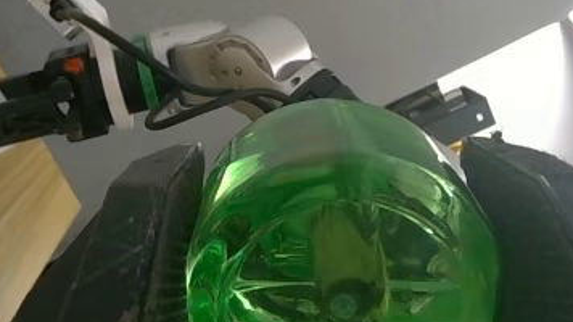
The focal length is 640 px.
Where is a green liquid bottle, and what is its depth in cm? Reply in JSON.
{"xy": [342, 266], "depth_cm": 8.1}
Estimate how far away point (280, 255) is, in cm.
8.2
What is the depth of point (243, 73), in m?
0.398
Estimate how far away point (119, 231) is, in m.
0.073
